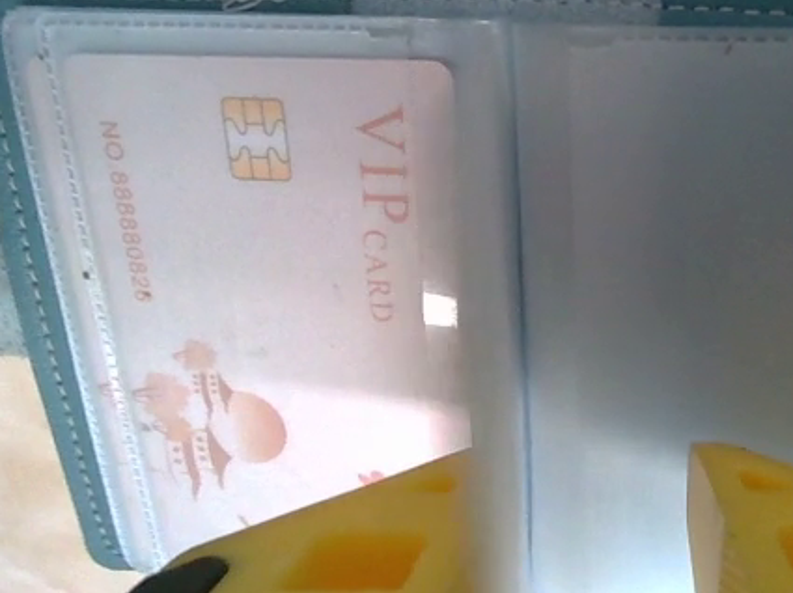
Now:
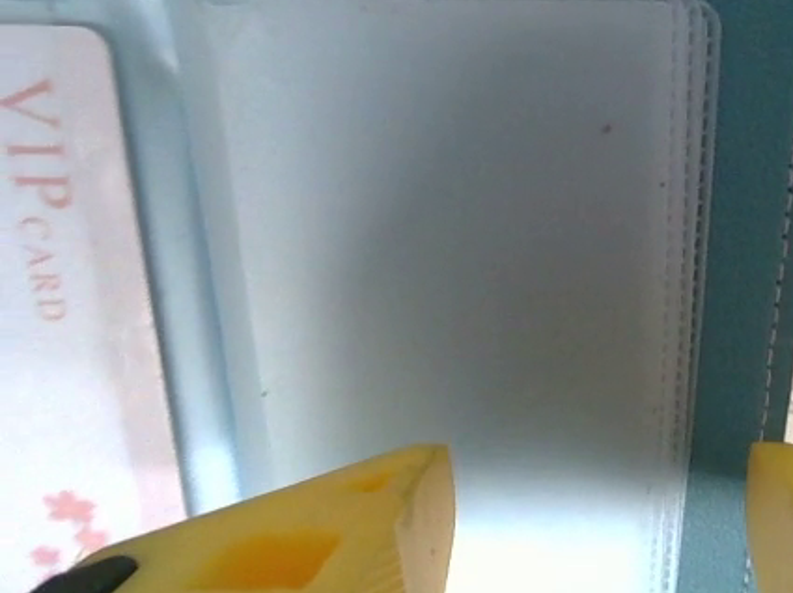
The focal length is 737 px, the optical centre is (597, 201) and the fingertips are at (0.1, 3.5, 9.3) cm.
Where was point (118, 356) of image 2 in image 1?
[432, 356]
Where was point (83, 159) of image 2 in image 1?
[421, 179]
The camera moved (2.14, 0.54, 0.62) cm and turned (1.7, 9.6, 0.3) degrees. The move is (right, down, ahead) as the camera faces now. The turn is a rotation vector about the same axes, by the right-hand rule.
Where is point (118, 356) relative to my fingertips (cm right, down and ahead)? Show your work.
Match in image 1: (432, 356)
Lens distortion: small
Without the rotation = (432, 356) rotated by (-1.7, -9.6, -0.3) degrees = (295, 389)
Shift in x = 295 − 118 = 177 px
Pixels from centre = 295 − 597 = -302 px
Depth = (focal length × move right − pixels from centre × move ahead) / shift = (737 × 2.14 − (-302) × 0.62) / 177 = (1577.18 − (-187.24)) / 177 = 1764.42 / 177 = 10.0 cm
Right of the camera = (x − centre x) × depth / focal length = (118 − 597) × 10.0 / 737 = -6.5 cm
Down from the camera = (y − centre y) × depth / focal length = (356 − 201) × 10.0 / 737 = 2.1 cm
From the fingertips = (right, down, depth) − fingertips = (-6.5, 2.1, 10.0) − (0.1, 3.5, 9.3) = (-6.6, -1.4, 0.7) cm
Would the fingertips close on that exact spot? no
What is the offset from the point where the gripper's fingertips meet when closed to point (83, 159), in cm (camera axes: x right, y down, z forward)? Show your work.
Match in image 1: (421, 179)
Lens distortion: small
Without the rotation = (421, 179) rotated by (-1.7, -9.6, -0.3) degrees = (284, 202)
Shift in x = 284 − 83 = 201 px
Pixels from centre = 284 − 597 = -313 px
Depth = (focal length × move right − pixels from centre × move ahead) / shift = (737 × 2.14 − (-313) × 0.62) / 201 = (1577.18 − (-194.06)) / 201 = 1771.24 / 201 = 8.8 cm
Right of the camera = (x − centre x) × depth / focal length = (83 − 597) × 8.8 / 737 = -6.1 cm
Down from the camera = (y − centre y) × depth / focal length = (159 − 201) × 8.8 / 737 = -0.5 cm
From the fingertips = (right, down, depth) − fingertips = (-6.1, -0.5, 8.8) − (0.1, 3.5, 9.3) = (-6.2, -4.0, -0.5) cm
Would the fingertips close on that exact spot? no
